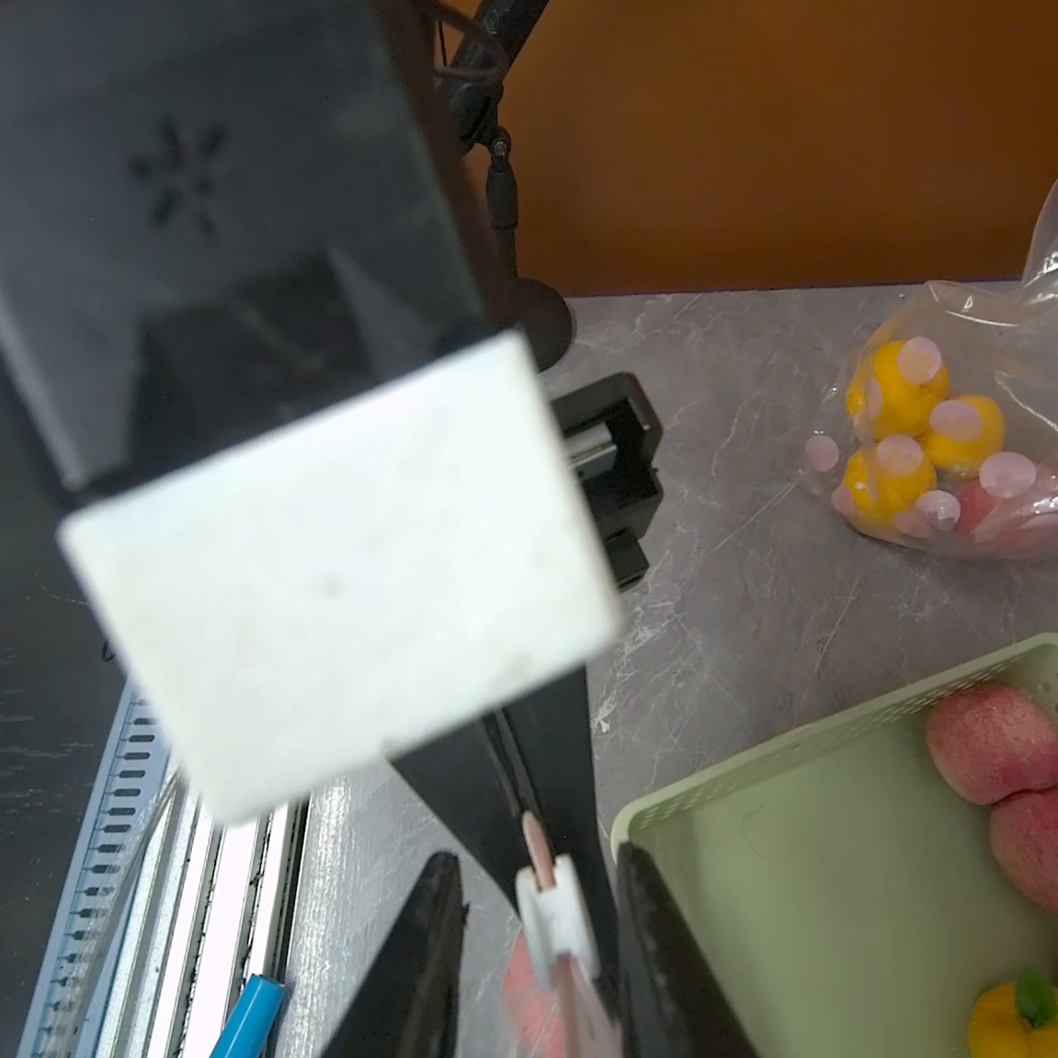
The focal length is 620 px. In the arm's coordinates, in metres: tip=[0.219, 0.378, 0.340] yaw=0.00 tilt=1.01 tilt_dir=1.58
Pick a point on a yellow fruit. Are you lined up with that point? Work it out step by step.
Yellow fruit: pixel (1044, 1043)
Where the gripper would land, going straight down: (542, 888)
Error right in the picture ~ 0.240 m
Error up in the picture ~ -0.045 m
Picture right, in the arm's axes = (cos(yaw), sin(yaw)) = (cos(0.00), sin(0.00)) = (1.000, 0.000)
Picture up, in the arm's axes = (-sin(yaw), cos(yaw)) = (0.000, 1.000)
Move = error right * picture right + error up * picture up = 0.240 * (1.000, 0.000) + (-0.045) * (0.000, 1.000) = (0.240, -0.045) m
New position = tip + move = (0.219, 0.378) + (0.240, -0.045) = (0.459, 0.333) m
Length of the move = sqrt(0.240**2 + (-0.045)**2) = 0.244 m
Lined up (within 0.02 m)? 0.244 >= 0.02, so no
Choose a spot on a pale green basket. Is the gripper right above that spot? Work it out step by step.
Pale green basket: pixel (854, 909)
Where the gripper would land, going straight down: (542, 888)
Error right in the picture ~ 0.185 m
Error up in the picture ~ 0.008 m (as if seen from straight overhead; perspective puts the point's pixel below the landing spot)
Picture right, in the arm's axes = (cos(yaw), sin(yaw)) = (cos(0.00), sin(0.00)) = (1.000, 0.000)
Picture up, in the arm's axes = (-sin(yaw), cos(yaw)) = (0.000, 1.000)
Move = error right * picture right + error up * picture up = 0.185 * (1.000, 0.000) + 0.008 * (0.000, 1.000) = (0.185, 0.008) m
New position = tip + move = (0.219, 0.378) + (0.185, 0.008) = (0.404, 0.386) m
Length of the move = sqrt(0.185**2 + 0.008**2) = 0.185 m
Lined up (within 0.02 m)? 0.185 >= 0.02, so no
